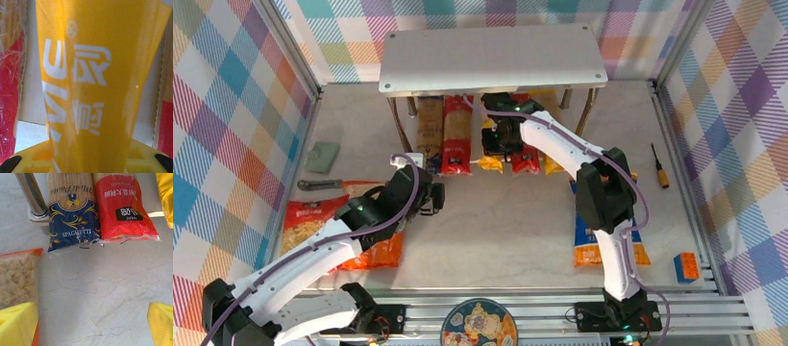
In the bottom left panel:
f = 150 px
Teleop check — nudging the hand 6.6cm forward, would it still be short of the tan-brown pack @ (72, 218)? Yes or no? yes
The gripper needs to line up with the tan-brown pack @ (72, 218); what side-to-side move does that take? Should be 2.7cm left.
